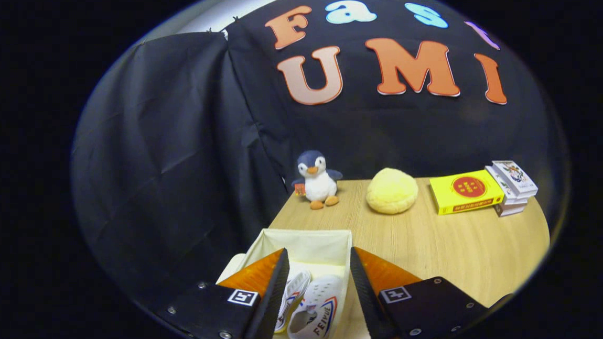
- direct distance pixel (x=422, y=160)–pixel (x=336, y=154) (centimetres): 40
- depth margin pixel (x=336, y=154) over pixel (x=422, y=160) (centimetres): 20
- more distant of pixel (x=354, y=208) / pixel (x=381, y=130): pixel (x=381, y=130)
- which nearer pixel (x=364, y=93) vs pixel (x=280, y=193): pixel (x=364, y=93)
- viewer distance to pixel (x=441, y=95) (centimetres): 43
